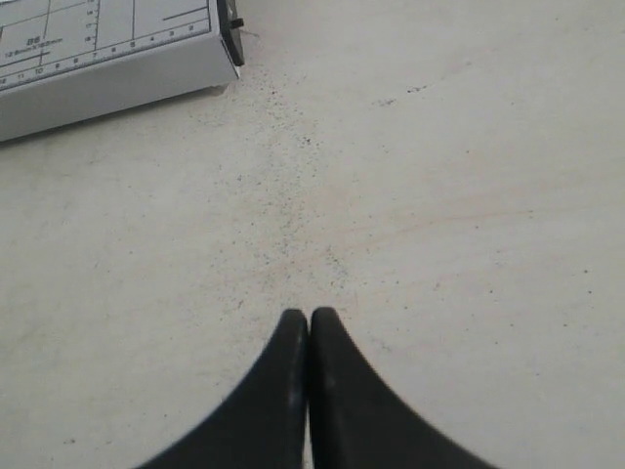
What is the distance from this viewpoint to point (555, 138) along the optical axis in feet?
0.69

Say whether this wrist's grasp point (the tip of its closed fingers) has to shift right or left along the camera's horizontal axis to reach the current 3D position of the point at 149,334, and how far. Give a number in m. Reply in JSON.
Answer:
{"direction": "left", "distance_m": 0.068}

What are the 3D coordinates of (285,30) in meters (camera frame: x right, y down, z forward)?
(-0.014, -0.105, 0.275)

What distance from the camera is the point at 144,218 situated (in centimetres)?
23.5

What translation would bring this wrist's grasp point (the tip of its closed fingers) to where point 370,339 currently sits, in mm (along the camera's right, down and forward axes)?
(24, 16, 66)

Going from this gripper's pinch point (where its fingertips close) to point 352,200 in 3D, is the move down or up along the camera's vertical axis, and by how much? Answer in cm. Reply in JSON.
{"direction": "up", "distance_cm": 3.8}

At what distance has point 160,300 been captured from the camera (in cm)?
21.3

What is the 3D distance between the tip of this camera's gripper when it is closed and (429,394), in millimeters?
76

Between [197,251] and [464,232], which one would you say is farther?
[197,251]

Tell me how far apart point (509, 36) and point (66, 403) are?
26.2 centimetres

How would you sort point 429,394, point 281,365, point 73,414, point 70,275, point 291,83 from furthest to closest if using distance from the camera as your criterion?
point 291,83 > point 70,275 > point 73,414 > point 429,394 > point 281,365

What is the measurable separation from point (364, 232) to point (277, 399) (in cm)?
13.5

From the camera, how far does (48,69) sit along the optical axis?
0.791 feet

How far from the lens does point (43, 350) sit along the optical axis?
0.700 feet

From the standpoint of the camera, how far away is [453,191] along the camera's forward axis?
20.8 cm

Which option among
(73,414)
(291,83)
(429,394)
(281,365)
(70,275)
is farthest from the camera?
(291,83)

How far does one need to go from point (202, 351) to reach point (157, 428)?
0.03 metres

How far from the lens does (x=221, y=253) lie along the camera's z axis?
0.713 ft

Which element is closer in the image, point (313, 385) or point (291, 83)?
point (313, 385)

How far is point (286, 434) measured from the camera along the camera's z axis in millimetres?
67

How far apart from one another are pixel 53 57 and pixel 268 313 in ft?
0.56

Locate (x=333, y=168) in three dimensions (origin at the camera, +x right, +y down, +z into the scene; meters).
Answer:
(0.011, -0.022, 0.226)

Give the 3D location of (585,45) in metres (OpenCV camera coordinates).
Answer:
(0.129, -0.080, 0.229)

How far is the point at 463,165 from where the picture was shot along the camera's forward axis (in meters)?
0.21

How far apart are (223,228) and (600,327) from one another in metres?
0.16

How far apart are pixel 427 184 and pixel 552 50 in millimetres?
93

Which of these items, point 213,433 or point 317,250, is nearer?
point 213,433
